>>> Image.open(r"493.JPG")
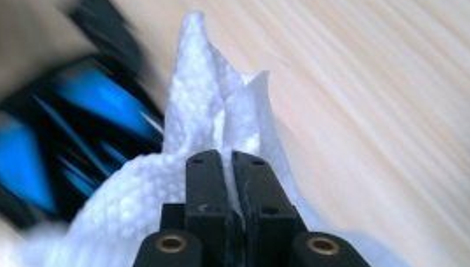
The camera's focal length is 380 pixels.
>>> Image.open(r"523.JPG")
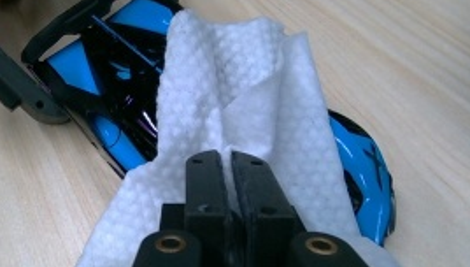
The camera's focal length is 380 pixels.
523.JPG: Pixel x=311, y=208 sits 10.1 centimeters from the camera.
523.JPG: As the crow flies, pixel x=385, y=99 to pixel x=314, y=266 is 11.6 centimeters.
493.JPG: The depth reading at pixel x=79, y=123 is 12.9 centimeters.
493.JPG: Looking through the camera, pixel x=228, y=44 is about 19.2 centimeters away.
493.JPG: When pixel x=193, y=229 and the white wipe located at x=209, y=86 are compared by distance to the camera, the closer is pixel x=193, y=229.
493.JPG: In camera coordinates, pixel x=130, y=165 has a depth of 10.6 centimeters.
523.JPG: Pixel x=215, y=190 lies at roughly 8.0 centimeters from the camera.
